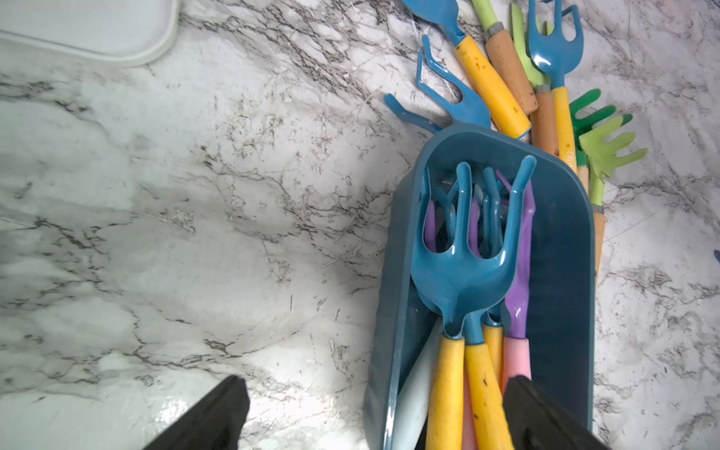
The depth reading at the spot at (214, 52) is 19.8 centimeters.
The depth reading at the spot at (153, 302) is 16.9 centimeters.
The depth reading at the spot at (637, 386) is 29.4 centimeters.
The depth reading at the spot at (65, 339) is 15.6 centimeters.
